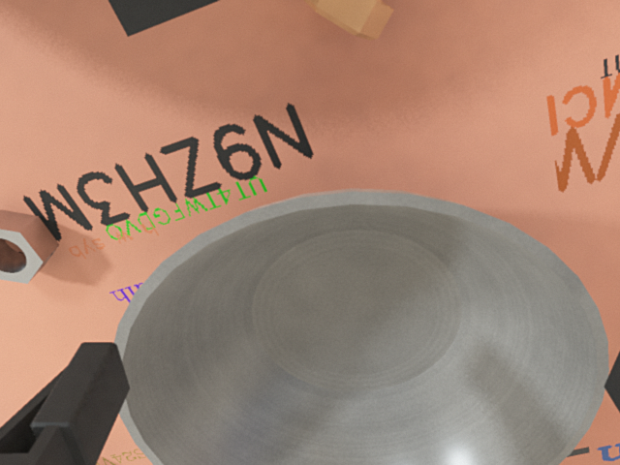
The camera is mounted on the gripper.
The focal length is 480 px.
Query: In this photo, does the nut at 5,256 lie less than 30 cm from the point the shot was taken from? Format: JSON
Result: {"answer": true}
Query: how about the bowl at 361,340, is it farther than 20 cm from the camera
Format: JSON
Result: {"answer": false}
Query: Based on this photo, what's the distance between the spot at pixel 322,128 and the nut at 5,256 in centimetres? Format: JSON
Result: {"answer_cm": 10.9}
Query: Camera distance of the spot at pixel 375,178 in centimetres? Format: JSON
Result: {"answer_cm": 14.4}
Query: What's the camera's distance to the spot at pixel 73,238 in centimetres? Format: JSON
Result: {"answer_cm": 16.1}
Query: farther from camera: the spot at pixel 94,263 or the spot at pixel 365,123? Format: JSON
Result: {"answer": "spot at pixel 94,263"}
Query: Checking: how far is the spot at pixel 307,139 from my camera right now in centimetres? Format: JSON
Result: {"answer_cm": 13.9}
